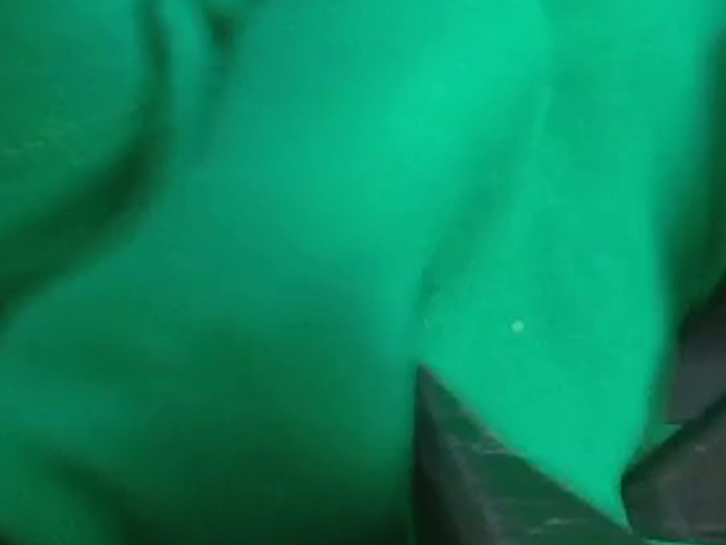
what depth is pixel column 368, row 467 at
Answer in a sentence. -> The z-distance from the camera to pixel column 368, row 467 is 12.0 centimeters.
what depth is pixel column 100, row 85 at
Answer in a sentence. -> The z-distance from the camera to pixel column 100, row 85 is 12.8 centimeters.
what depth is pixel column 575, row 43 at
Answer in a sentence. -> The z-distance from the camera to pixel column 575, row 43 is 18.7 centimeters.
